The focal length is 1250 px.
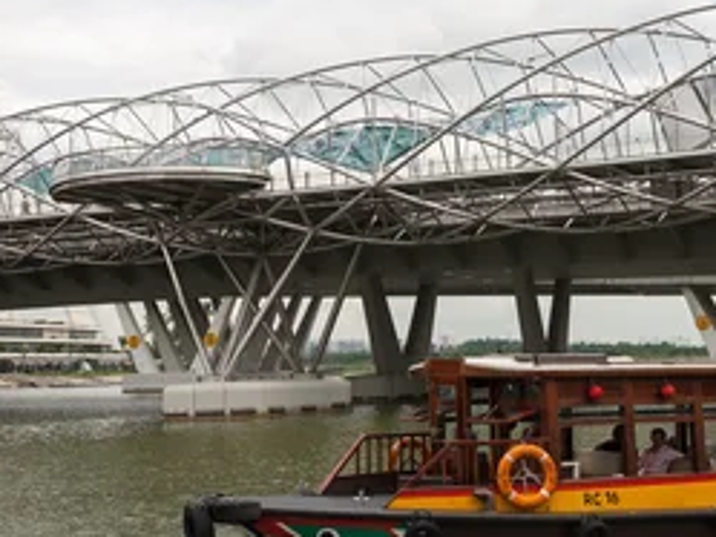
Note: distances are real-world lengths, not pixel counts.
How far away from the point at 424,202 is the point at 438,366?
112 ft

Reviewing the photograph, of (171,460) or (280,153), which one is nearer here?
(171,460)

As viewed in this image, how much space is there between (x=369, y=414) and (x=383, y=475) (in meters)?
39.2

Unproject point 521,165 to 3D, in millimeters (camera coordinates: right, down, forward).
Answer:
(6489, -4092, 49147)

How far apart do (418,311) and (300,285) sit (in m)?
10.3

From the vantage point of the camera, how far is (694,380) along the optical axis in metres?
17.5

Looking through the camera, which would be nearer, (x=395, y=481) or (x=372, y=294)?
(x=395, y=481)

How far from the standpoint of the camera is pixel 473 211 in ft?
179

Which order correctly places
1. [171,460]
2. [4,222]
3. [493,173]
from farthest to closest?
1. [4,222]
2. [493,173]
3. [171,460]

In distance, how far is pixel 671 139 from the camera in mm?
46711

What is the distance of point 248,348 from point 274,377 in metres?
2.53

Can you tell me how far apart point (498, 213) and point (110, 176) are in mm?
16501

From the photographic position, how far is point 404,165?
49.4 meters

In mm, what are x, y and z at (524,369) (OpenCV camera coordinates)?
(2206, 1327, 16497)

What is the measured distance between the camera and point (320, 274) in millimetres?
68605

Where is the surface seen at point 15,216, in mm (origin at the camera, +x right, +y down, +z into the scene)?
(-17010, -2616, 63845)

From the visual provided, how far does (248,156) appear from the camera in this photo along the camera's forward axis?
53.9 meters

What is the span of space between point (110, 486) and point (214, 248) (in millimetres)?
34742

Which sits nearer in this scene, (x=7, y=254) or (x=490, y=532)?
(x=490, y=532)

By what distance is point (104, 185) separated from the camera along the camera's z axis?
51724 millimetres

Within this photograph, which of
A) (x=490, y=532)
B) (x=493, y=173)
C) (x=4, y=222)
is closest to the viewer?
(x=490, y=532)

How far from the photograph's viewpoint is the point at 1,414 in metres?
67.4

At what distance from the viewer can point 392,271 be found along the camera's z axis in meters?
68.6
